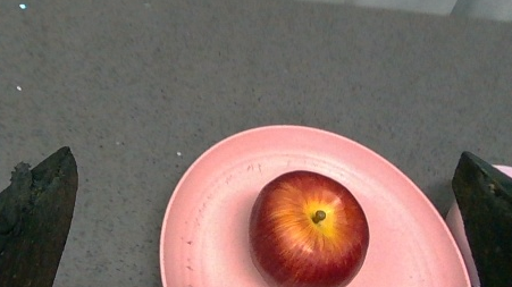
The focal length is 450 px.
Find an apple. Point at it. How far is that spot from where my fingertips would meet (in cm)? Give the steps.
Where the fingertips would meet: at (265, 166), depth ≈ 10.2 cm
Apple: at (309, 227), depth ≈ 28.1 cm
Forward = object depth − fingertip depth = 28.1 − 10.2 = 17.9 cm
Right of the fingertips ≈ 4.6 cm
Down from the fingertips ≈ 7.1 cm
Straight-line distance = √(forward² + right² + down²) = √(17.9² + 4.6² + 7.1²) = 19.8 cm
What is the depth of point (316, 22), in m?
0.581
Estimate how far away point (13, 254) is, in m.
0.074
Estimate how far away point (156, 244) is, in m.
0.337
